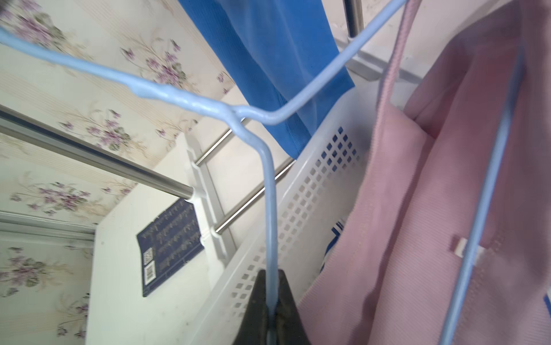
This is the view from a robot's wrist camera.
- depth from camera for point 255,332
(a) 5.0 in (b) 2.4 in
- b
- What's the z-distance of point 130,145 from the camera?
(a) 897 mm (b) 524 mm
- b
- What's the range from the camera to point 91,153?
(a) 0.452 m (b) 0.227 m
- b
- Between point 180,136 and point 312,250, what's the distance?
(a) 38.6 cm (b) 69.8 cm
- a
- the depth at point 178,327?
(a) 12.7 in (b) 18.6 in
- a
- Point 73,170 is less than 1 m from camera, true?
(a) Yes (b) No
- a
